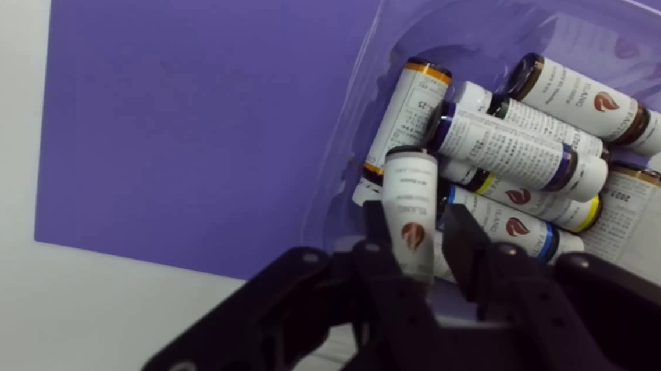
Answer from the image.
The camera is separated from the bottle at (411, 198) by 16 cm.
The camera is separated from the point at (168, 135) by 24 cm.
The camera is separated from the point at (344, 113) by 23 cm.
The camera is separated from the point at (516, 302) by 10 cm.
